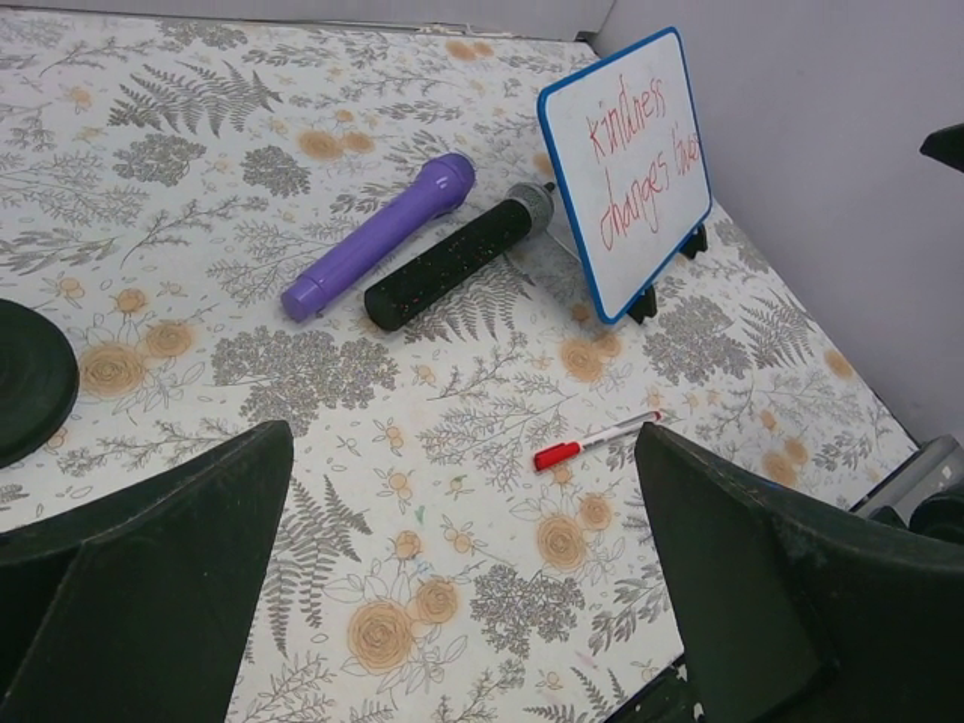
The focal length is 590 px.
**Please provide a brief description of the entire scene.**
A surface covered in a floral and fern pattern holds a purple microphone-shaped object, a black speckled one with a grey head, and a red and white marker. A small blue-framed whiteboard with red handwriting stands at the upper right, and part of a dark round object is visible at the left edge. Two dark gripper fingers extend into the view from the bottom.

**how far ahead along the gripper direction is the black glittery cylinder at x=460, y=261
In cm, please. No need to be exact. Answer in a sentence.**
Along the gripper's pointing direction, the black glittery cylinder at x=460, y=261 lies ahead of the fingertips by 30 centimeters.

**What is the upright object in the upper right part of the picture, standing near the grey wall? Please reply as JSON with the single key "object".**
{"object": "whiteboard"}

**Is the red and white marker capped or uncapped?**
Capped

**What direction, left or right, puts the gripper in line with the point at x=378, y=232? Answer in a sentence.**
The lateral correction needed for the point at x=378, y=232 is to the left.

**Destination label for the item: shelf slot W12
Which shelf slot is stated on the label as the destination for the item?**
The stated destination is shelf slot W12.

